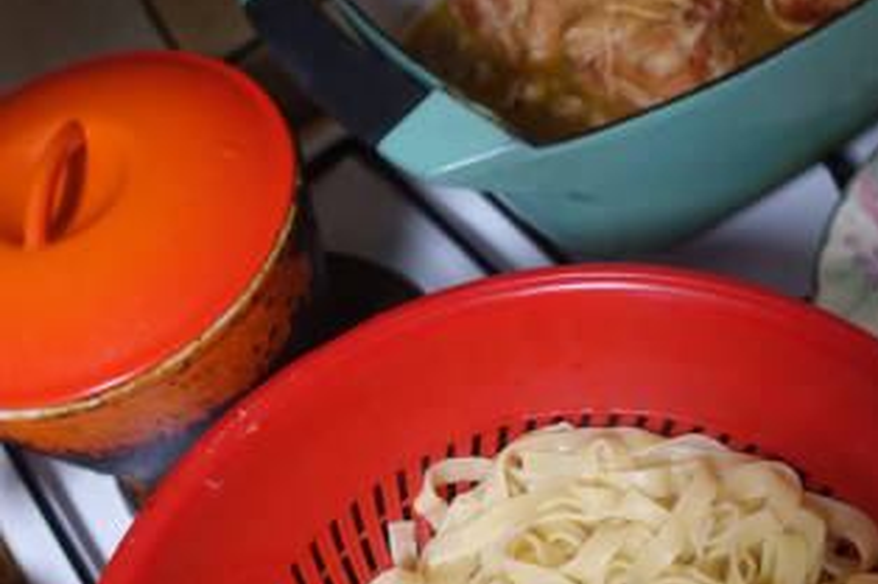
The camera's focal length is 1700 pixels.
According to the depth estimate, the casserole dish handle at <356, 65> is fifty-six centimetres from the camera.
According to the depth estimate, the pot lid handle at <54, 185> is fifty-three centimetres from the camera.
